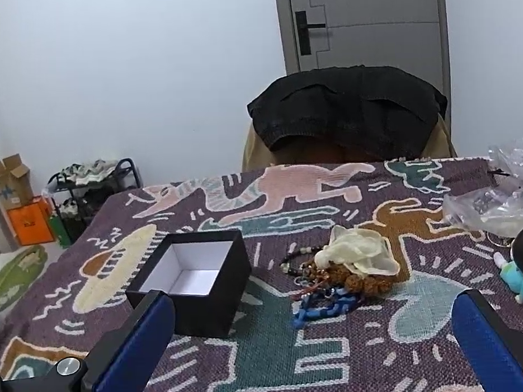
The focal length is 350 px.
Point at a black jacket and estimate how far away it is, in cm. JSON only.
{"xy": [379, 111], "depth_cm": 79.6}
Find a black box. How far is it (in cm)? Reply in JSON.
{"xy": [202, 270], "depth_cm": 42.6}
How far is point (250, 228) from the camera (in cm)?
51.4
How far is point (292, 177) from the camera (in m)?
0.657
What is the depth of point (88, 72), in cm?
166.7
